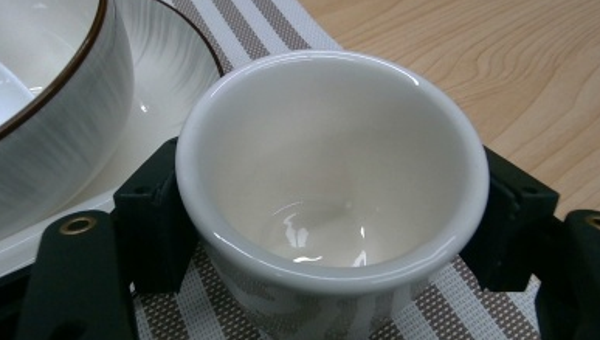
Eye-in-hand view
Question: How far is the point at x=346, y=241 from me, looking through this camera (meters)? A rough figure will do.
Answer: The depth is 0.13 m.

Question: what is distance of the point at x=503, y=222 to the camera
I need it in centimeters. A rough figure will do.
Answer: That's 8 cm.

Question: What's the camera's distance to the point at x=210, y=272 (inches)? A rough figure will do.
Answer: Roughly 5 in from the viewpoint.

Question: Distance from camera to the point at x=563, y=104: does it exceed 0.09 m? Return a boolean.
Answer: true

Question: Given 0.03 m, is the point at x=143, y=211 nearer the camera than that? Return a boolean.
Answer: false

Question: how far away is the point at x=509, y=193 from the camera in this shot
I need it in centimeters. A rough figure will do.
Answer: 8 cm from the camera.

